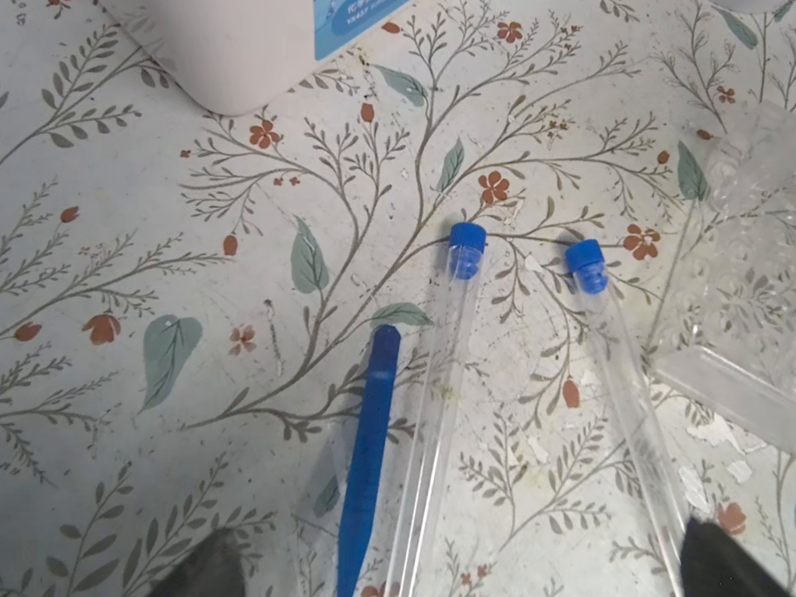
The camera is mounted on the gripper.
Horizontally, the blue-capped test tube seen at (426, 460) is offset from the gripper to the left.
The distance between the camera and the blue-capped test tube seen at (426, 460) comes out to 20 cm.
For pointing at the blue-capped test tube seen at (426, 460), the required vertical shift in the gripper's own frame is down.
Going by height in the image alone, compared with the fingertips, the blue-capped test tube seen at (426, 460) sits higher.
